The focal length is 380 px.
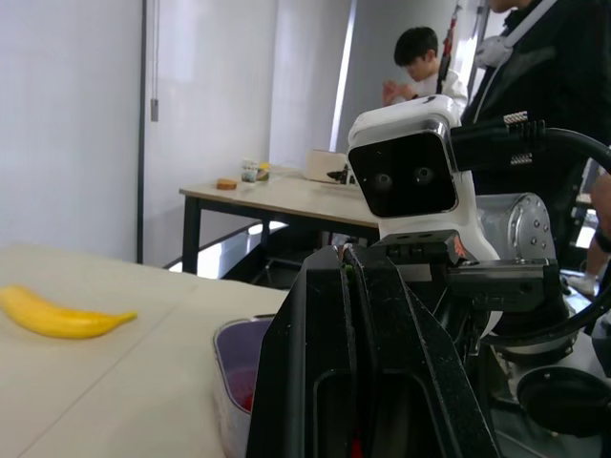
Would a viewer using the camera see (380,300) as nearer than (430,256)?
Yes

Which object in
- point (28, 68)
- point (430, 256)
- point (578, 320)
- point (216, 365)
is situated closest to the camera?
point (430, 256)

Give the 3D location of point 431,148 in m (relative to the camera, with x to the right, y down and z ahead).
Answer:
(0.047, -0.030, 0.143)

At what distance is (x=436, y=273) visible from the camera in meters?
0.143

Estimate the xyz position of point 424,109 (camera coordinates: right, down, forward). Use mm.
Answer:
(46, -46, 146)

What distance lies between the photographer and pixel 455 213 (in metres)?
0.160

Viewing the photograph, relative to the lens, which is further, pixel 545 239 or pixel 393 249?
pixel 545 239

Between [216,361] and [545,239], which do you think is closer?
[545,239]

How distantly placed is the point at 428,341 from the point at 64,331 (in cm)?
51.4

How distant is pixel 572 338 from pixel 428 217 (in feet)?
0.634

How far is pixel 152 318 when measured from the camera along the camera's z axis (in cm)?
52.8

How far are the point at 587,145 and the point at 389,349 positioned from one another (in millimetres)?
125

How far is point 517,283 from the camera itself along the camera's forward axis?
0.428 feet

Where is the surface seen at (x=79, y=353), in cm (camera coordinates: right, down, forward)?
(-26.7, 14.7, 43.8)

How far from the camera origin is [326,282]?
7.3 cm

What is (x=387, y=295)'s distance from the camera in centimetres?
6.9

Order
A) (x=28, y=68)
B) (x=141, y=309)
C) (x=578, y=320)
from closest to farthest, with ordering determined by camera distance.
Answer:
1. (x=578, y=320)
2. (x=141, y=309)
3. (x=28, y=68)

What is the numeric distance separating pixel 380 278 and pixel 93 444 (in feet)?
1.208

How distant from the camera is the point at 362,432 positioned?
0.203 ft

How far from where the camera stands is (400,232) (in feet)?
0.560

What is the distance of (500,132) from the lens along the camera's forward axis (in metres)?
0.139

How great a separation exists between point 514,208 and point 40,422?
1.407 ft

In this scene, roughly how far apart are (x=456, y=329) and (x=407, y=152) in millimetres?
68
